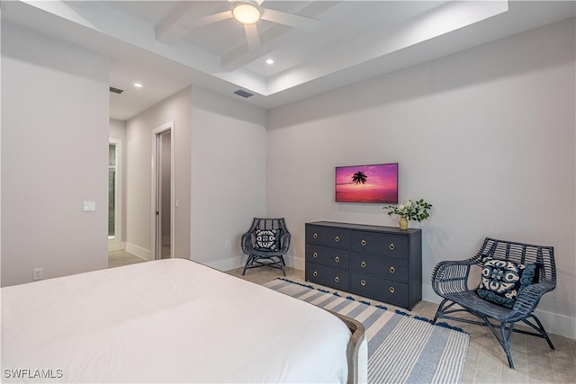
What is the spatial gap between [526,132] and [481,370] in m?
2.12

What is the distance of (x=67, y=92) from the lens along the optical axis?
2.81 meters

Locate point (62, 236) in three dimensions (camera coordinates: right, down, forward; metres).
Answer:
(-2.26, 0.44, 2.77)

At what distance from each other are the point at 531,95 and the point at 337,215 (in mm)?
2440

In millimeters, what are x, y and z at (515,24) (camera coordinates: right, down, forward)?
(2065, -1521, 2510)

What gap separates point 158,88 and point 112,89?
27.5 inches

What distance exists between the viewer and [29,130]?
258 cm

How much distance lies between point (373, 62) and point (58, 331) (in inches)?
139

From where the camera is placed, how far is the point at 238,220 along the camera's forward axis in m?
4.50

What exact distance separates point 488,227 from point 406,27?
87.4 inches

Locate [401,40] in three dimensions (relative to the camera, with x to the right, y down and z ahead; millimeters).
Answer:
(1194, -1585, 2896)

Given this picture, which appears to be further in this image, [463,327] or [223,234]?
[223,234]

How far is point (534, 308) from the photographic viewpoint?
6.61 ft

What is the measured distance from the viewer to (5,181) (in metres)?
2.45

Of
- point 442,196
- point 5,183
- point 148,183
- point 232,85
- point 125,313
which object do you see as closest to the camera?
point 125,313

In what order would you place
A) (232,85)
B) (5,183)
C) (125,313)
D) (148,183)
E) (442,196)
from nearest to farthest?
(125,313), (5,183), (442,196), (232,85), (148,183)

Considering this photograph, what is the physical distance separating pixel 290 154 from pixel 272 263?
6.08 ft

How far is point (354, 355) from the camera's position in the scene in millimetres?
1212

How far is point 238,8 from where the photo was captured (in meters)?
2.10

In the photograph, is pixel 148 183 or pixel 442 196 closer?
pixel 442 196

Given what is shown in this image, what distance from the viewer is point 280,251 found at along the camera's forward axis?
4.17 meters

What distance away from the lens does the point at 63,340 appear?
109cm
